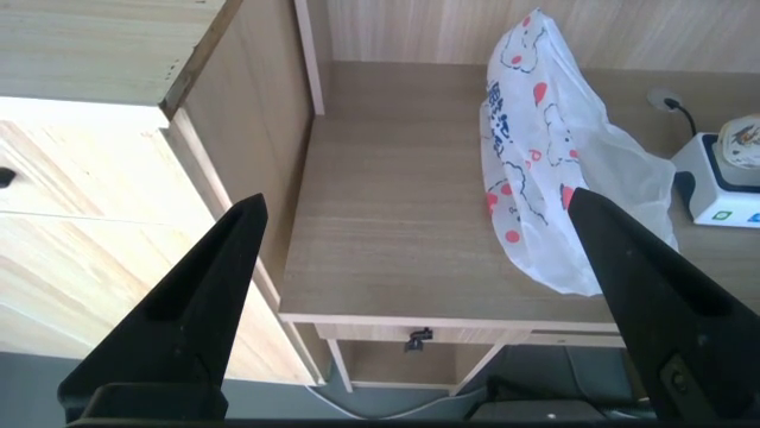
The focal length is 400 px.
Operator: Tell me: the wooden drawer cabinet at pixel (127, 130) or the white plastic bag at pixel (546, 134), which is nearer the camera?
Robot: wooden drawer cabinet
